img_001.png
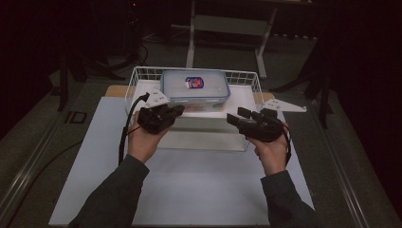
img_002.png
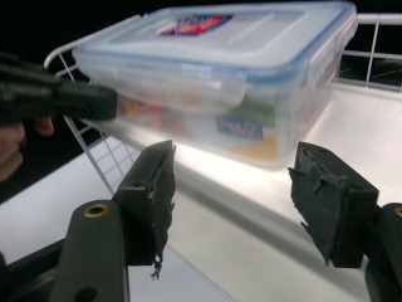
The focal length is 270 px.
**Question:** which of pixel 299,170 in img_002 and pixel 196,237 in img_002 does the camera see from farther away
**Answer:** pixel 196,237 in img_002

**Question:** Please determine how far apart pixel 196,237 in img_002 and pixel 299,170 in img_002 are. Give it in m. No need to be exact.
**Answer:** 0.29

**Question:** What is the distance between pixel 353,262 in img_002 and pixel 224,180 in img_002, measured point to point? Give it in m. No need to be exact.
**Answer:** 0.10

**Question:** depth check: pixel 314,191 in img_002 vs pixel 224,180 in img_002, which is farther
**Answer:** pixel 224,180 in img_002

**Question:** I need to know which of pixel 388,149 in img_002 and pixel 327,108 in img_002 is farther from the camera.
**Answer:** pixel 327,108 in img_002

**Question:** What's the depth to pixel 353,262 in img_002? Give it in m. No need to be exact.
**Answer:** 0.08

